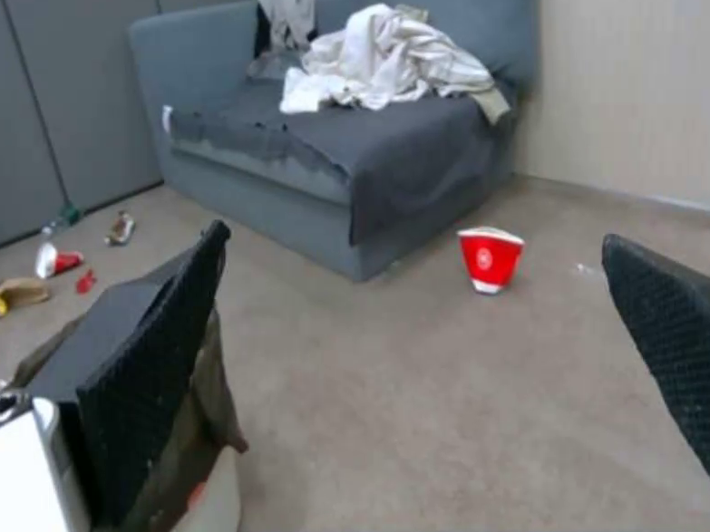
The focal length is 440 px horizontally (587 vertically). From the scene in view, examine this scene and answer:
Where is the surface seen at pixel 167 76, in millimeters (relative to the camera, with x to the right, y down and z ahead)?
(-776, -589, 1868)

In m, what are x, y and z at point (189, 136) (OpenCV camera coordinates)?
(-0.597, -0.350, 1.629)

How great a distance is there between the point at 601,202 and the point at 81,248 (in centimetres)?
177.5

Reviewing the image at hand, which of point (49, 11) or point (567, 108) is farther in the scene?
point (49, 11)

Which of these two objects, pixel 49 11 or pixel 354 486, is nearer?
pixel 354 486

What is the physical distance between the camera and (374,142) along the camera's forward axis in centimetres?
104.6

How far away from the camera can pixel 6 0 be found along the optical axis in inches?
64.81

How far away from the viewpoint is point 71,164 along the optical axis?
1873 millimetres

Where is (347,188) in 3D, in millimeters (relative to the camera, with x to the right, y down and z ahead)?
(-15, -131, 1005)

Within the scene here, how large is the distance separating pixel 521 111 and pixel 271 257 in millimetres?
906

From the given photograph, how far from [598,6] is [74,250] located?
1844 millimetres

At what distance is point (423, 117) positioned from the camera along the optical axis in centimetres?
117.0

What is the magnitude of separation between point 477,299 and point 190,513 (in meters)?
0.687

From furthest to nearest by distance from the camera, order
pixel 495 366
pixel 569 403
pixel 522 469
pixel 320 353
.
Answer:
1. pixel 320 353
2. pixel 495 366
3. pixel 569 403
4. pixel 522 469

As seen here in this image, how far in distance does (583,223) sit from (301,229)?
80.1 cm

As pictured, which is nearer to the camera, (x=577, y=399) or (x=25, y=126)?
(x=577, y=399)

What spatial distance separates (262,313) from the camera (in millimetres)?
1129

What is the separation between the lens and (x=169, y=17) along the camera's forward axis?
72.53 inches

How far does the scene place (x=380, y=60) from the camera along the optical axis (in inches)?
52.76

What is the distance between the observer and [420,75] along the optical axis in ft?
4.299

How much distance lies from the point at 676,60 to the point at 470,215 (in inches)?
24.80

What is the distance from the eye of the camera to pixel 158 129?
1930 millimetres

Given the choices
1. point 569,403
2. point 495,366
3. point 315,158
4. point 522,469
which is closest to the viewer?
point 522,469
